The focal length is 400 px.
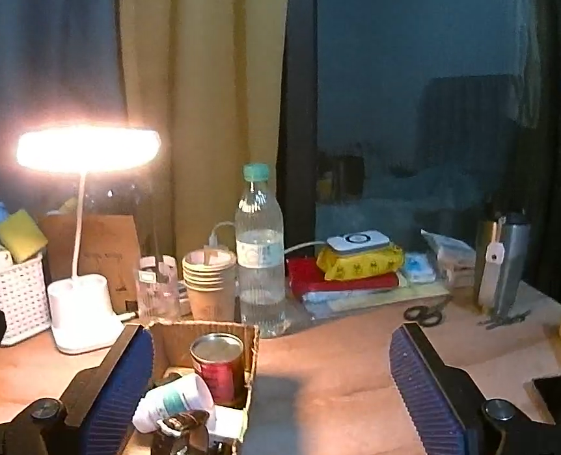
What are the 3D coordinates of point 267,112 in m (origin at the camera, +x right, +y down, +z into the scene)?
(-0.020, -0.187, 0.633)

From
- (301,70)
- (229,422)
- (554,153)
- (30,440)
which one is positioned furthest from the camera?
(554,153)

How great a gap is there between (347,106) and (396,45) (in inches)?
7.93

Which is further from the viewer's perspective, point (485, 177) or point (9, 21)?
point (485, 177)

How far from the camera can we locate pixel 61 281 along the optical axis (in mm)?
528

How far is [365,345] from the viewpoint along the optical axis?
520mm

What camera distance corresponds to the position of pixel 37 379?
1.341 feet

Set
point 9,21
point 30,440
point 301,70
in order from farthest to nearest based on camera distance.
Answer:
point 301,70, point 9,21, point 30,440

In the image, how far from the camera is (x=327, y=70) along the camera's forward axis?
771 mm

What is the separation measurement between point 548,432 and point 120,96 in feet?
2.12

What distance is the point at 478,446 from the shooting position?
6.8cm

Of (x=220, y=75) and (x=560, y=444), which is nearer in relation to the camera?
(x=560, y=444)

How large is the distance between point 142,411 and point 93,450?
1.015 feet

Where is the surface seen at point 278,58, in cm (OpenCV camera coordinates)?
(-0.3, -27.2, 60.7)

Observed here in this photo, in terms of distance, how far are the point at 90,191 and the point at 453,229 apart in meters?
0.88

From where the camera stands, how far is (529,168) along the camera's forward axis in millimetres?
1126

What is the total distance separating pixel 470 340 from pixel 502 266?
11.9cm

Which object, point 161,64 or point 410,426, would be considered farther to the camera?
point 161,64

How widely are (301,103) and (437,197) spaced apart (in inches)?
18.71

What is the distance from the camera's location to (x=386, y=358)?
19.26 inches

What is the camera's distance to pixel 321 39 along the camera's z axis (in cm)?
74.7

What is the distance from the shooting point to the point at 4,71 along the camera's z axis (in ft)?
1.74

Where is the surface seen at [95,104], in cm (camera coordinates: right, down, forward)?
(-29.3, -19.6, 57.0)
